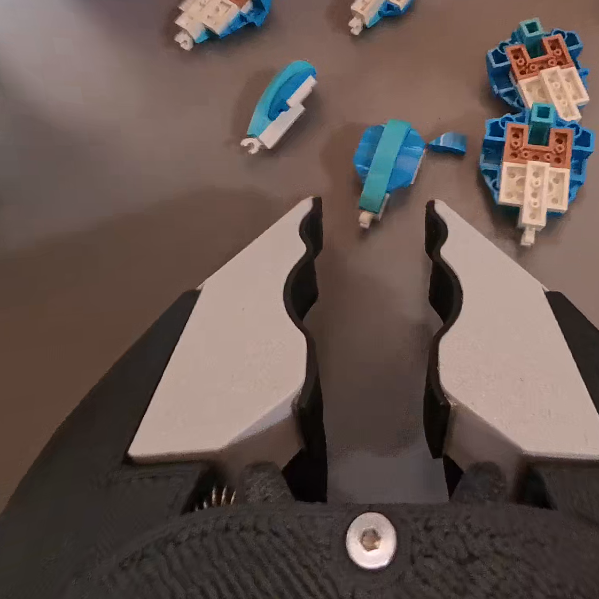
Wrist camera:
Can you tell me which is farther away, point (164, 12) or point (455, 233)?
(A) point (455, 233)
(B) point (164, 12)
=> (B) point (164, 12)
closest to cam between point (445, 350) and point (313, 510)?
(A) point (445, 350)
(B) point (313, 510)
=> (B) point (313, 510)
I want the depth gap: how far behind point (558, 92) is point (113, 255)?
(A) 5.8 cm
(B) 3.8 cm
=> (B) 3.8 cm
Where along the depth axis is point (423, 39), counting from the camera?
(A) 11.8 cm
(B) 40.5 cm
(C) 17.8 cm
(D) 26.9 cm
=> (C) 17.8 cm
